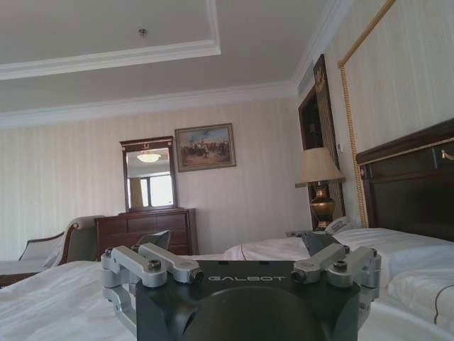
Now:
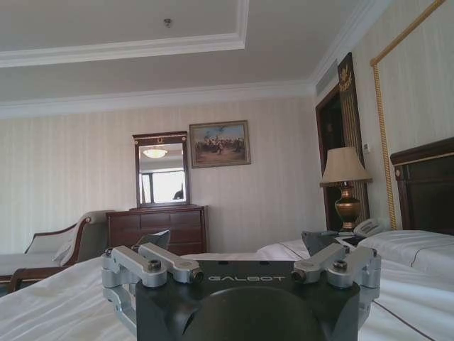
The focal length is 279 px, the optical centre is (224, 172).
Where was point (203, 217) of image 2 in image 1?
[188, 219]
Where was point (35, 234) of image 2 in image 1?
[28, 241]
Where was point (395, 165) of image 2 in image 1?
[360, 165]
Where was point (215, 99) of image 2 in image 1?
[199, 104]
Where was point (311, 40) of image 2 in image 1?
[285, 43]
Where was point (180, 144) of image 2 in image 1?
[166, 149]
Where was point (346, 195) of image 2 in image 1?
[320, 194]
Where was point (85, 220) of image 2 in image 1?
[73, 226]
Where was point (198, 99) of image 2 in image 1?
[183, 104]
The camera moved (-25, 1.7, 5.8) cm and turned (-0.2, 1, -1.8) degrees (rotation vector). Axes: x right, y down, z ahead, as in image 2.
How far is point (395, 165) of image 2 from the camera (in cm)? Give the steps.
In image 1: (360, 165)
Lens distortion: small
Without the rotation = (360, 165) rotated by (0.2, -1, 1.8) degrees = (354, 168)
Parallax in x = 354 - 395 = -41 px
Pixels from centre = 354 - 224 = 130 px
Depth = (focal length × move right - pixels from centre × move ahead) / parallax = (279 × (-25) - 130 × 5.8) / (-41) = (-6975 - 754) / (-41) = -7729 / (-41) = 188.5 cm
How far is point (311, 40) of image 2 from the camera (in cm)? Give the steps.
In image 1: (285, 43)
Lens distortion: small
Without the rotation = (285, 43) rotated by (0.2, -1, 1.8) degrees = (284, 44)
Parallax in x = 284 - 311 = -27 px
Pixels from centre = 284 - 224 = 60 px
Depth = (focal length × move right - pixels from centre × move ahead) / parallax = (279 × (-25) - 60 × 5.8) / (-27) = (-6975 - 348) / (-27) = -7323 / (-27) = 271.2 cm
